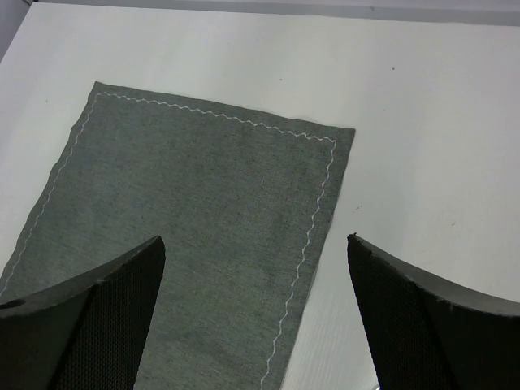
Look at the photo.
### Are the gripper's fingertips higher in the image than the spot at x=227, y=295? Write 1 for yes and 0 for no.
1

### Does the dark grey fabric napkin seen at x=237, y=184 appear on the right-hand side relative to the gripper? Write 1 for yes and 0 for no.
0

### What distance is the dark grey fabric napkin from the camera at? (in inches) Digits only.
17.5

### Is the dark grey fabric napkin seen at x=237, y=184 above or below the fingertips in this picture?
above

